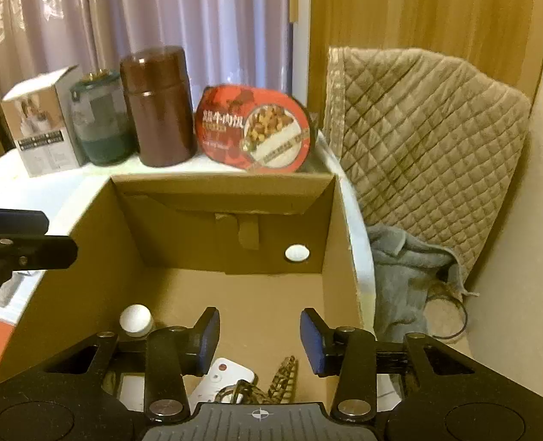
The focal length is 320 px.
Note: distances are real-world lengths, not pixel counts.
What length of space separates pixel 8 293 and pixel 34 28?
1.524 meters

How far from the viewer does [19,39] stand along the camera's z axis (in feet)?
3.468

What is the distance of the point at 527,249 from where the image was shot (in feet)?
1.752

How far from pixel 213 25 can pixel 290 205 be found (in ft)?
3.855

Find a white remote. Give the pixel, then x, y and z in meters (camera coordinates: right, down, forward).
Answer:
[225,372], at (-0.039, 0.129, 0.249)

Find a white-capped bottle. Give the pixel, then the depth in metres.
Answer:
(136,318), 0.265 metres

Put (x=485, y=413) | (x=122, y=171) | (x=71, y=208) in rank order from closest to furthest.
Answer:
1. (x=485, y=413)
2. (x=71, y=208)
3. (x=122, y=171)

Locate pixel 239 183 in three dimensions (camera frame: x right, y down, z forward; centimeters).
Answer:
(-2.7, -3.1, 26.8)

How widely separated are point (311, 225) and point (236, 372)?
149 mm

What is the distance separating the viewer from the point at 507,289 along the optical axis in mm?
595

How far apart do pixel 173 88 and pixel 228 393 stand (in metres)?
0.425

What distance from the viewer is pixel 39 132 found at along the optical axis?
1.517ft

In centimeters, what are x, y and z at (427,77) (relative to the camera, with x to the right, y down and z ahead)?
(25.8, -23.9, 44.9)

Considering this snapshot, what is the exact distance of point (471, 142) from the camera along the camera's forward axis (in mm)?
496

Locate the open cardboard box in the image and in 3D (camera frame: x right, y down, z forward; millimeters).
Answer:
(217,199), at (-47, -19, 280)

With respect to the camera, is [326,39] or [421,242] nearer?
[326,39]

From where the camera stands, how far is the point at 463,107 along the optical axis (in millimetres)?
467

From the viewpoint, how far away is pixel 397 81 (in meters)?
0.462

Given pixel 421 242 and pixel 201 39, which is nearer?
pixel 421 242

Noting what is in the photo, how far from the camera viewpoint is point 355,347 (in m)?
0.083
